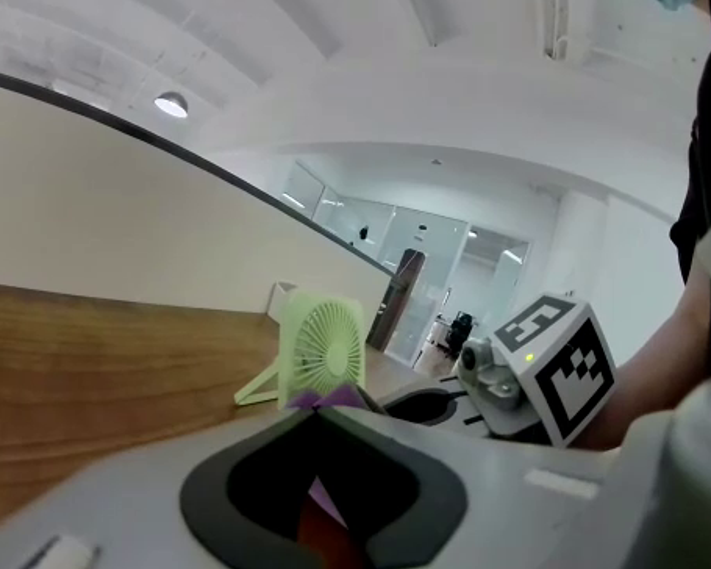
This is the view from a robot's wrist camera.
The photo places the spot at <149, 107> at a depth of 281.3 cm.
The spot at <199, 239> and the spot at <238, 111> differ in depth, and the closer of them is the spot at <199, 239>.
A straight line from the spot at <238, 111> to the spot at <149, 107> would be 186.1 cm long.
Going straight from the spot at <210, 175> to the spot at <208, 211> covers 6.6 cm.
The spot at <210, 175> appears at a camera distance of 35.0 cm.
